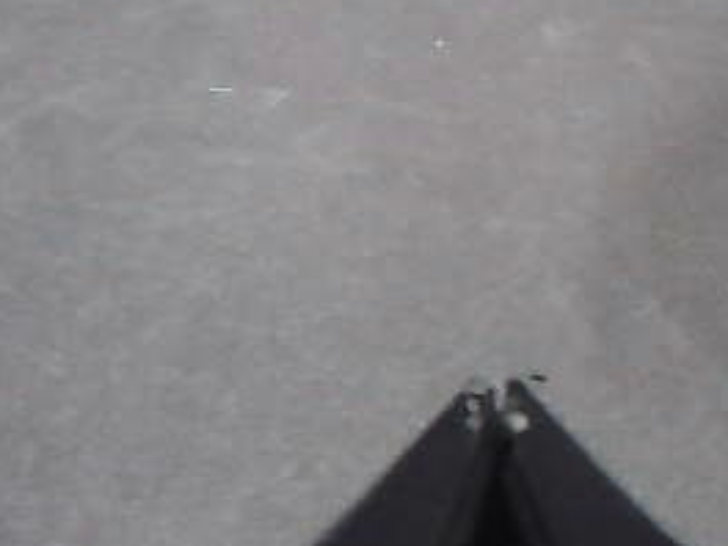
Find the grey table. Give the pixel, then the depth in centimeters.
Answer: 285,142, 39.5 centimeters
